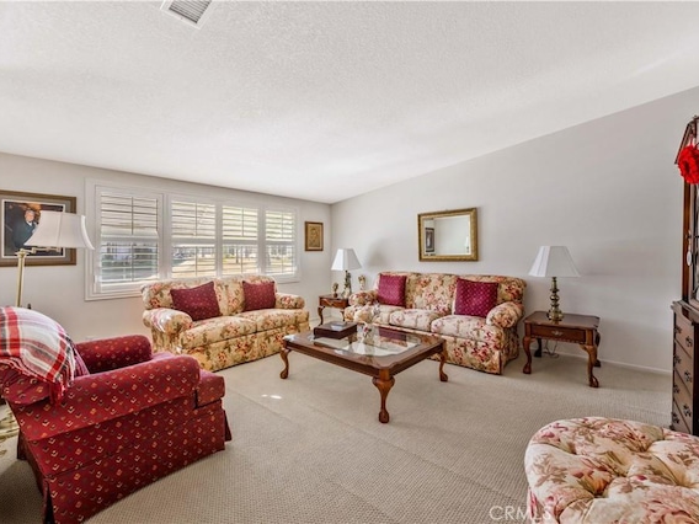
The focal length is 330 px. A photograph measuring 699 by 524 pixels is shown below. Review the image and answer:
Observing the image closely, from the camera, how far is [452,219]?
456cm

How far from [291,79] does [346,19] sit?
618 mm

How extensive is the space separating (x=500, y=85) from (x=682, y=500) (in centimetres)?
266

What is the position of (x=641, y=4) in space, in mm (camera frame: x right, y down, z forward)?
(1693, -1491, 1886)

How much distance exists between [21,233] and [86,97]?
173 cm

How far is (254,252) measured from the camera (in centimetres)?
509

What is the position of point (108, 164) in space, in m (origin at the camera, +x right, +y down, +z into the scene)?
(-2.50, -1.02, 3.54)

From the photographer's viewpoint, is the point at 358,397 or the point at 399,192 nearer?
the point at 358,397

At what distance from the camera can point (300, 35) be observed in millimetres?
1917

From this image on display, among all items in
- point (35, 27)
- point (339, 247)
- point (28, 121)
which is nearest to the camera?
point (35, 27)

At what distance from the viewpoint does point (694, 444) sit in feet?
4.19

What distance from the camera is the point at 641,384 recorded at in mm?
2916

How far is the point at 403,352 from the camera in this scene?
2.76 metres

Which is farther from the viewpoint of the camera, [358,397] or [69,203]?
[69,203]

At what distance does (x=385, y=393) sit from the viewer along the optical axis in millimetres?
2384

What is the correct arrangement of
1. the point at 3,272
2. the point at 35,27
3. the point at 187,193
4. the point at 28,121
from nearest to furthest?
the point at 35,27, the point at 28,121, the point at 3,272, the point at 187,193

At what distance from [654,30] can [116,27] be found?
10.5 feet

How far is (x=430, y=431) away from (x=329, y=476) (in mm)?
796

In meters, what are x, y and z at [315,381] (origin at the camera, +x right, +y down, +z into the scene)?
(-0.31, 1.13, 3.15)

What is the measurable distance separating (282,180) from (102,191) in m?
1.98

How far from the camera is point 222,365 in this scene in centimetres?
354

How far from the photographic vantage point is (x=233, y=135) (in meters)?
3.08

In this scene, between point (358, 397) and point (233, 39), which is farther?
point (358, 397)
